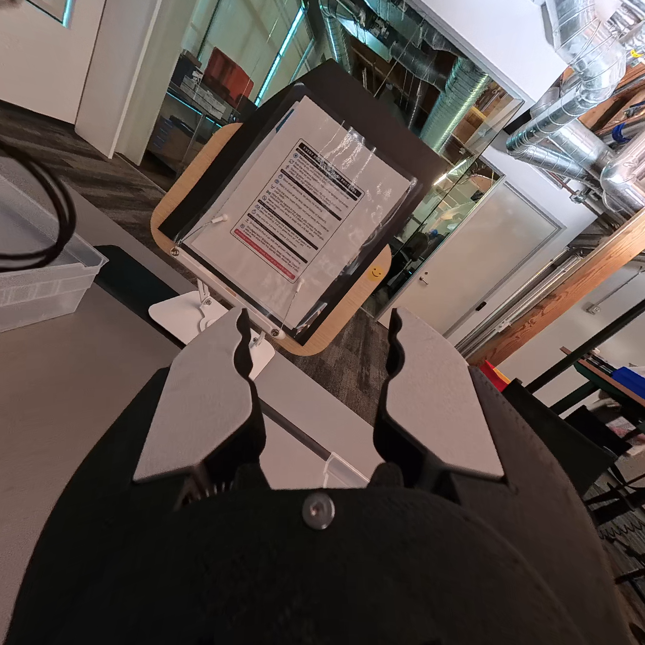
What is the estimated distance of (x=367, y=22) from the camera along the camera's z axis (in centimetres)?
320.6

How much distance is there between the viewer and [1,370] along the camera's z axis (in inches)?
11.33

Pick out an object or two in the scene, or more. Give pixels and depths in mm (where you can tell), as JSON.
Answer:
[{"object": "plain grey table", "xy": [70, 366], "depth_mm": 331}, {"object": "frosted clear bin", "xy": [45, 286]}]

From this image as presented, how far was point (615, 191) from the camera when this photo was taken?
2.295 meters

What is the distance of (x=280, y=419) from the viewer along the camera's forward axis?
1.577 feet

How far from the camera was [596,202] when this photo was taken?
307.1 cm

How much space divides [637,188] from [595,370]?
5.432ft

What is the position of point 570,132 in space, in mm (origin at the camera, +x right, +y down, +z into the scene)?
(2241, -1713, 2445)

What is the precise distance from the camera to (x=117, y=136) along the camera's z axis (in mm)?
2572

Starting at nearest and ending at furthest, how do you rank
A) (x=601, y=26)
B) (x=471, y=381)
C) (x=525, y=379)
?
(x=471, y=381)
(x=601, y=26)
(x=525, y=379)

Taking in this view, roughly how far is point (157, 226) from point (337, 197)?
0.282m

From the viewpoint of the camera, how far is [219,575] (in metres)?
0.043

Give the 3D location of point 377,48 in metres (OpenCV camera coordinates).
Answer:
(0.713, -3.537, 3.494)

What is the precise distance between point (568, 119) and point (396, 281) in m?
2.430

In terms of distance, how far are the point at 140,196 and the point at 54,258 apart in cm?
265.1

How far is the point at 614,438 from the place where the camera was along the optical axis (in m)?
2.165

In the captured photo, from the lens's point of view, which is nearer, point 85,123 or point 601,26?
point 601,26

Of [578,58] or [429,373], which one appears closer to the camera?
[429,373]
